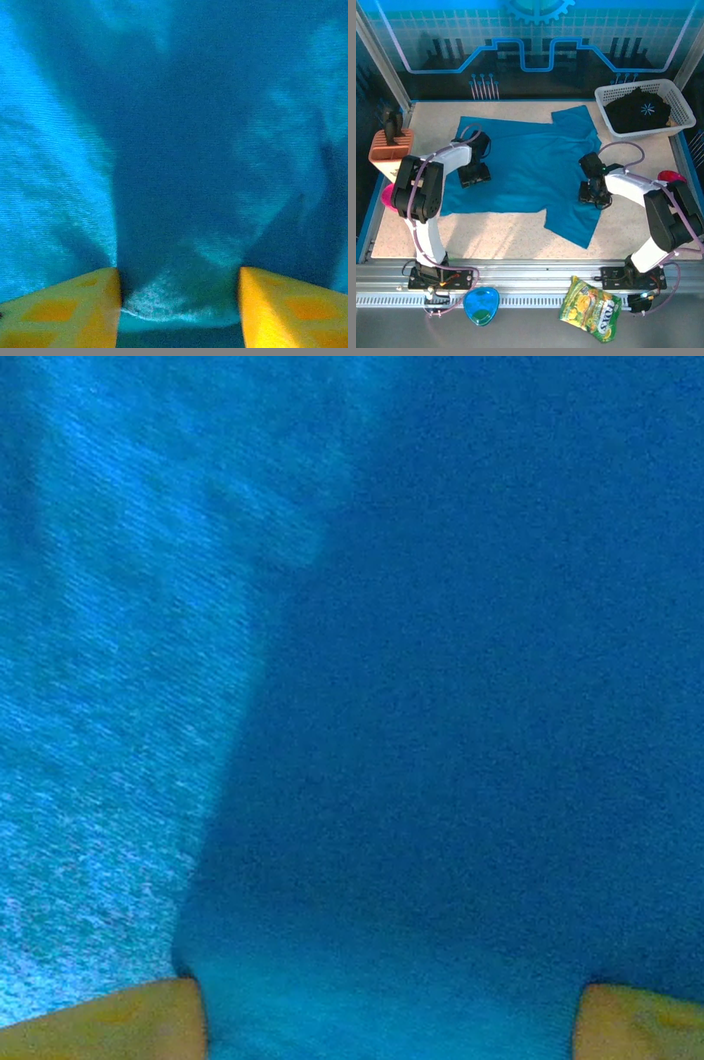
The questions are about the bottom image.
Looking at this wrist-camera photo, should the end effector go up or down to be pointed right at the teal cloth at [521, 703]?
up
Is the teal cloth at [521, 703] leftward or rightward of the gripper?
right
